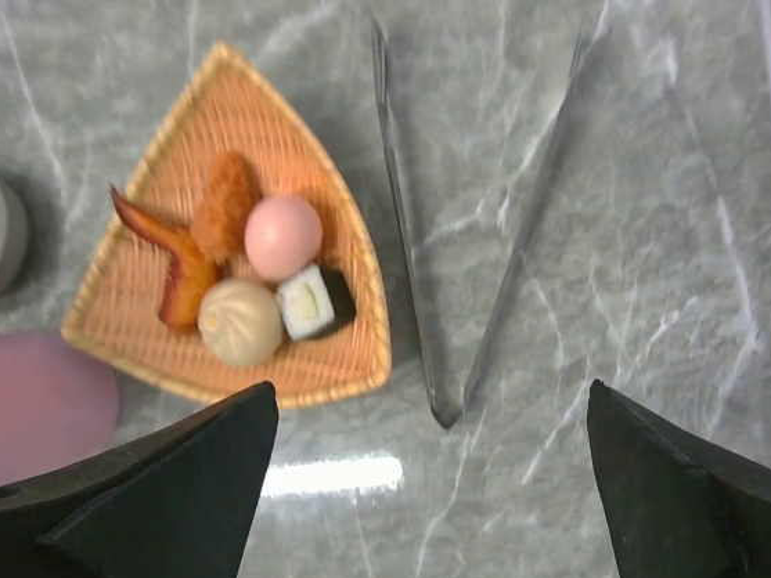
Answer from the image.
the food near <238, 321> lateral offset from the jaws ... left: 12.8 cm
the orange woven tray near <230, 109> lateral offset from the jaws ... left: 13.5 cm
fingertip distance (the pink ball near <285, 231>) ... 22.3 cm
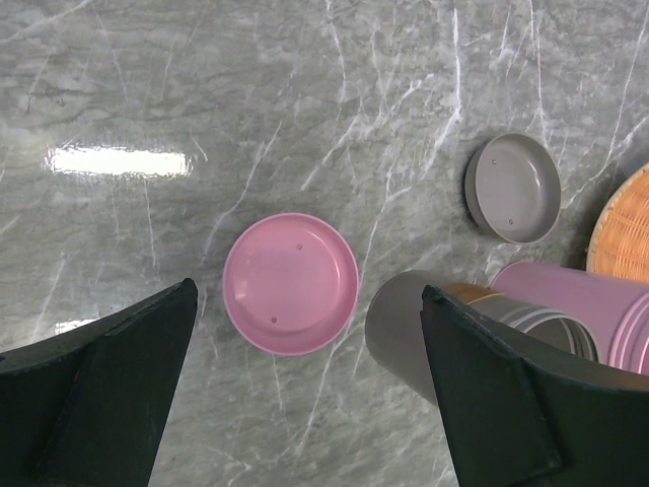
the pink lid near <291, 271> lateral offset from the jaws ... left: 2.2 cm
